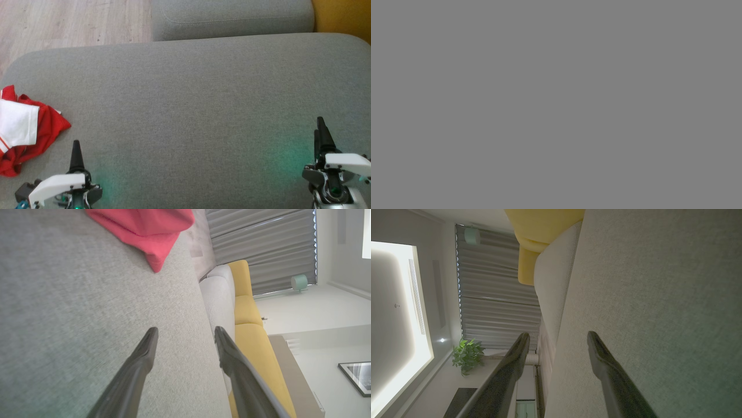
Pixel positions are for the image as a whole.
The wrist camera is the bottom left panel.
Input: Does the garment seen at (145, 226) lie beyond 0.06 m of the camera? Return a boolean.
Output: true
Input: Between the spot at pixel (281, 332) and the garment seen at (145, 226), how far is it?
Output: ~2.14 m
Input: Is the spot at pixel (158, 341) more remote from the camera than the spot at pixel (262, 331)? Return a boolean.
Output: false
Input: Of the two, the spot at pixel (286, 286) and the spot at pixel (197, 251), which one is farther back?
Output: the spot at pixel (286, 286)
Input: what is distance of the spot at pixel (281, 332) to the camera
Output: ~1.83 m
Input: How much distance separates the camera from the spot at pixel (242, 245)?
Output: ~3.16 m
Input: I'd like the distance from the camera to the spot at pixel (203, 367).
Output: ~0.28 m
